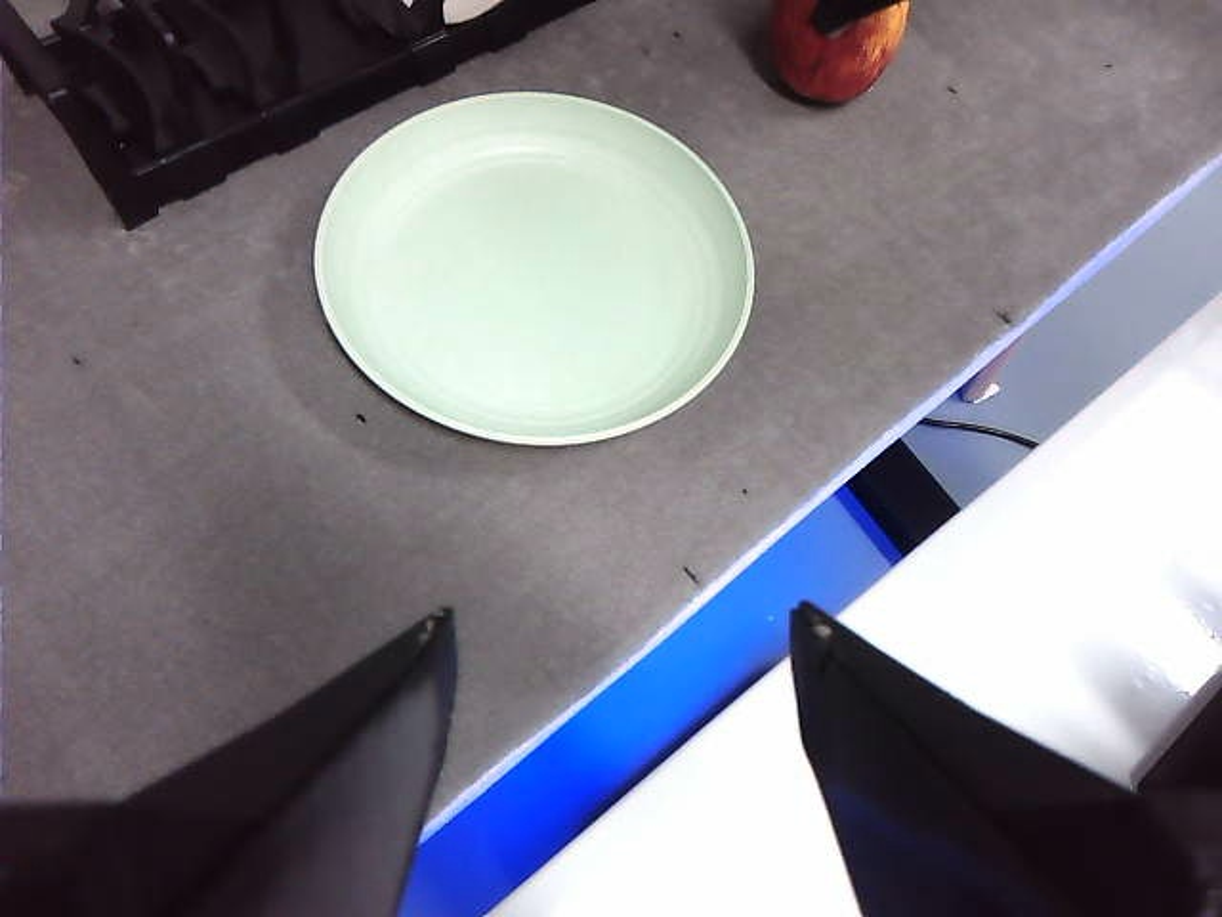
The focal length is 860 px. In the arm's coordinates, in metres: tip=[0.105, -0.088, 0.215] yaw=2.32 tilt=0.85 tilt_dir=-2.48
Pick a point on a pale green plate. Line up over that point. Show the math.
Pale green plate: at (531, 262)
Going straight down, the gripper lands at: (571, 802)
Error right in the image ≈ -0.026 m
Error up in the image ≈ 0.242 m
Image right, in the arm's axes = (cos(yaw), sin(yaw)) = (cos(2.32), sin(2.32)) = (-0.681, 0.732)
Image up, in the arm's axes = (-sin(yaw), cos(yaw)) = (-0.732, -0.681)
Move = error right × image right + error up × image up = -0.026 × (-0.681, 0.732) + 0.242 × (-0.732, -0.681) = (-0.159, -0.184) m
New position = tip + move = (0.105, -0.088) + (-0.159, -0.184) = (-0.054, -0.272) m
Distance to move = √((-0.159)² + (-0.184)²) = 0.243 m
Lined up before moving (within 0.02 m)? 0.243 ≥ 0.02, so no
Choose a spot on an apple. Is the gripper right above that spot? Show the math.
Apple: at (825, 67)
Going straight down, the gripper lands at: (571, 802)
Error right in the image ≈ 0.124 m
Error up in the image ≈ 0.361 m
Image right, in the arm's axes = (cos(yaw), sin(yaw)) = (cos(2.32), sin(2.32)) = (-0.681, 0.732)
Image up, in the arm's axes = (-sin(yaw), cos(yaw)) = (-0.732, -0.681)
Move = error right × image right + error up × image up = 0.124 × (-0.681, 0.732) + 0.361 × (-0.732, -0.681) = (-0.349, -0.155) m
New position = tip + move = (0.105, -0.088) + (-0.349, -0.155) = (-0.244, -0.243) m
Distance to move = √((-0.349)² + (-0.155)²) = 0.382 m
Lined up (within 0.02 m)? 0.382 ≥ 0.02, so no
